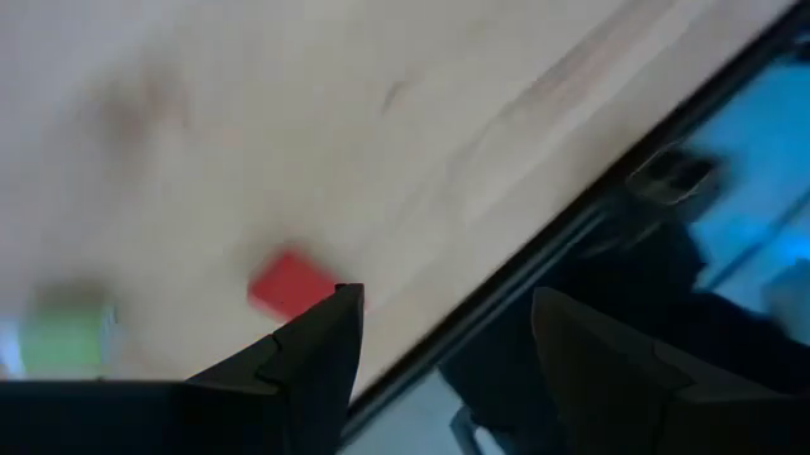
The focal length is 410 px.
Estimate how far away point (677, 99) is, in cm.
32.1
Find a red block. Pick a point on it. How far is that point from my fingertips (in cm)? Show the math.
Where the fingertips would meet: pixel (446, 303), depth ≈ 11.0 cm
Red block: pixel (290, 283), depth ≈ 24.8 cm
Forward = object depth - fingertip depth = 24.8 - 11.0 = 13.8 cm
Right of the fingertips ≈ -8.2 cm
Down from the fingertips ≈ 1.2 cm
Distance = sqrt(forward^2 + right^2 + down^2) = sqrt(13.8^2 + (-8.2)^2 + 1.2^2) = 16.1 cm
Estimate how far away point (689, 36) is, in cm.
30.1
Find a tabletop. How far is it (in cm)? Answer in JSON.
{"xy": [418, 114], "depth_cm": 24.3}
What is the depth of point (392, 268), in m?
0.28
